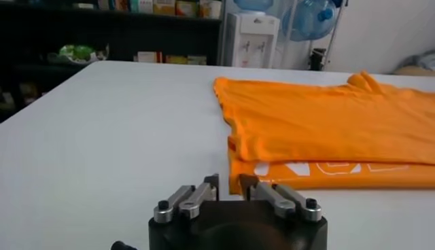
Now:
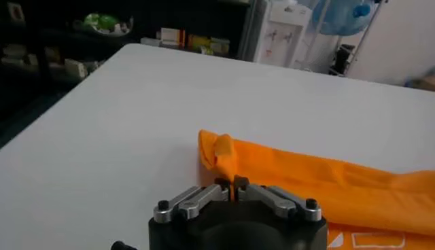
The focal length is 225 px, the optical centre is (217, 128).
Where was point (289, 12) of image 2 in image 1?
[258, 23]
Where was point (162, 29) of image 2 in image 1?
[139, 53]
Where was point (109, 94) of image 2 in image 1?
[73, 106]
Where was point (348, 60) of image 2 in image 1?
[322, 63]
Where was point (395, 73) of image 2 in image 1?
[367, 70]
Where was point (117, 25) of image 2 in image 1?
[92, 54]
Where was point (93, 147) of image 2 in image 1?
[50, 155]
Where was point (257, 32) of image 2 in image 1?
[231, 45]
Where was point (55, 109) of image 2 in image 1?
[10, 124]
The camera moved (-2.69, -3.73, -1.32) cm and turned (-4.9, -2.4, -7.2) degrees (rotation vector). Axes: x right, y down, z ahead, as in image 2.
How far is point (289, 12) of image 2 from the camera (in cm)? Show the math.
In image 1: (258, 23)
Lens distortion: small
With the camera's turn undone = (258, 23) rotated by (4.9, 2.4, 7.2) degrees = (285, 4)
Disparity in y = 4 - 12 = -8 px, too small to triangulate
Depth: about 134.3 cm
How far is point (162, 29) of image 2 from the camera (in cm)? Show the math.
In image 1: (139, 53)
Lens distortion: small
With the camera's turn undone = (139, 53) rotated by (4.9, 2.4, 7.2) degrees = (158, 23)
Disparity in y = 23 - 29 = -6 px, too small to triangulate
Depth: about 162.0 cm
